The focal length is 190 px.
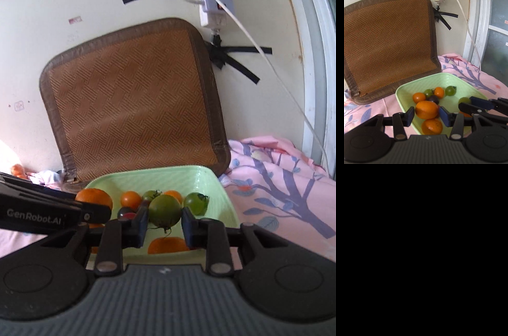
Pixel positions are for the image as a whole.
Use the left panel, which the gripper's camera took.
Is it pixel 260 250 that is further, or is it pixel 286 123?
pixel 286 123

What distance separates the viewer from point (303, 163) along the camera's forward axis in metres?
0.34

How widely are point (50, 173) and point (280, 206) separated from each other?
48.6cm

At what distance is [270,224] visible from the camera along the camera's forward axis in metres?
0.20

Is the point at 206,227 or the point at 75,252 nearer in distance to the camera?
the point at 75,252

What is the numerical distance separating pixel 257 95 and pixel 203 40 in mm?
174

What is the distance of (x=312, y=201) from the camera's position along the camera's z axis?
227mm

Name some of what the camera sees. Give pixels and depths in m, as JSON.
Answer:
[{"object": "tray", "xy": [201, 176], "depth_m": 0.264}, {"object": "small orange fruit", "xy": [17, 169], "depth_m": 0.410}, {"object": "green tomato", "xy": [165, 213], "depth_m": 0.131}]

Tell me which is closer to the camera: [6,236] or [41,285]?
[41,285]

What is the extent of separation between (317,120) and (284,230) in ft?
1.16

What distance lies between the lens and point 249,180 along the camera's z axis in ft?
1.05

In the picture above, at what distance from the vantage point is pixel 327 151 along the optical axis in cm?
35.5

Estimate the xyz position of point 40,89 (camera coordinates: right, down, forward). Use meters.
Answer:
(-0.300, -0.186, 0.357)

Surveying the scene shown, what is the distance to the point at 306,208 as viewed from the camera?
21.7 cm

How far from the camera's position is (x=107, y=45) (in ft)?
1.07

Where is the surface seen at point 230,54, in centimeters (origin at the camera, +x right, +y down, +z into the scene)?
(13.8, -24.8, 35.7)

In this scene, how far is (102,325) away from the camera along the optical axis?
0.03m

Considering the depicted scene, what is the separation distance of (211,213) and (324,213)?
0.17 meters
